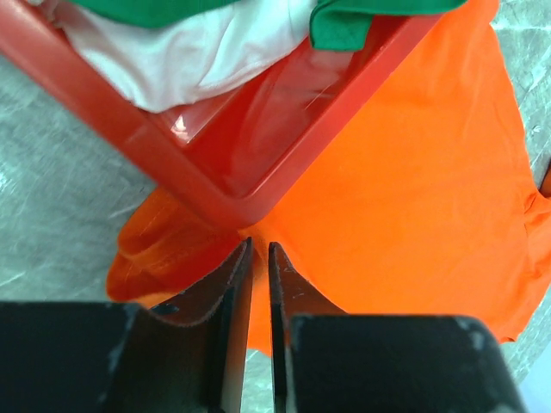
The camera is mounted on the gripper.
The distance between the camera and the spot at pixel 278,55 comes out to 19 centimetres.
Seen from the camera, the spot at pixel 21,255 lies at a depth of 17 centimetres.
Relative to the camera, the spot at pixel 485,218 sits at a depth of 39 centimetres.
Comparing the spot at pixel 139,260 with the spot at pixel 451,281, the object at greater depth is the spot at pixel 451,281.
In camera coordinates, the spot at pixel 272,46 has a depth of 18 centimetres.
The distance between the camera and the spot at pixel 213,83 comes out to 17 centimetres.
